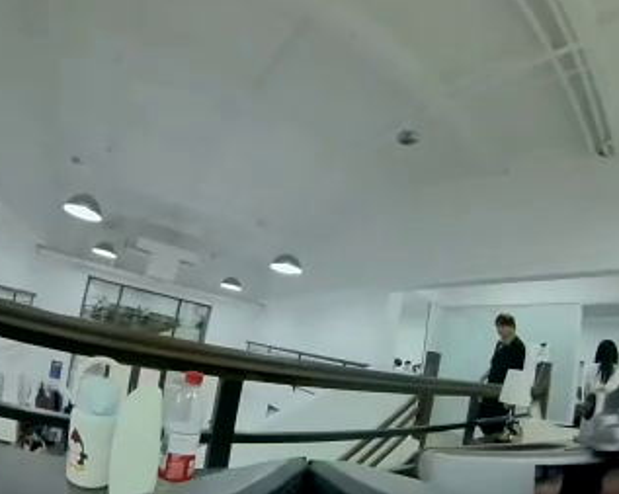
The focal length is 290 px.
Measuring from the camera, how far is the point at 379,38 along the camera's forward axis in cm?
230.0

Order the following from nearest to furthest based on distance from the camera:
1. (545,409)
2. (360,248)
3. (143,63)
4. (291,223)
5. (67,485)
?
(67,485), (545,409), (143,63), (360,248), (291,223)

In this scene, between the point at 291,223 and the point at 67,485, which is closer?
the point at 67,485

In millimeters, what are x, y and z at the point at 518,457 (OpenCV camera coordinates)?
(105, 99, 103)

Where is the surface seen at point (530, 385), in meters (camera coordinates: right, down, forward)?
(1.075, 0.624, 1.117)

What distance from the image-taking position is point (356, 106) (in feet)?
10.020

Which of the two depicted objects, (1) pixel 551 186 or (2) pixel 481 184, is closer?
(1) pixel 551 186

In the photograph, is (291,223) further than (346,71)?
Yes

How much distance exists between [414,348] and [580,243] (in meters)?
3.288

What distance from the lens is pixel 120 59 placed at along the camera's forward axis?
266.0cm

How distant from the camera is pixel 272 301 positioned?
5928mm

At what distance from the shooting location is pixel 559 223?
103.37 inches

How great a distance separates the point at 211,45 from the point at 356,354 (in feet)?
14.543

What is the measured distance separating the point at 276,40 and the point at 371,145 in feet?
5.200

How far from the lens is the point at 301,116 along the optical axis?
10.886 feet

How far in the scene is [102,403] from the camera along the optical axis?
1.211 ft

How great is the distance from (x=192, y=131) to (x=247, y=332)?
154.15 inches

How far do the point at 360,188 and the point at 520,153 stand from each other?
210.5cm

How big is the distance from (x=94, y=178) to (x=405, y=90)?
457.0 centimetres

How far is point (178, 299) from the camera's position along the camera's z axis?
234.86 inches

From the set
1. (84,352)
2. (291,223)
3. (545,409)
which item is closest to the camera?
(84,352)

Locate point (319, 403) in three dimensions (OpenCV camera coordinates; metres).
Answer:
(0.089, 1.446, 2.489)

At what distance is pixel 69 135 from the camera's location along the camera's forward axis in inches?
135.16
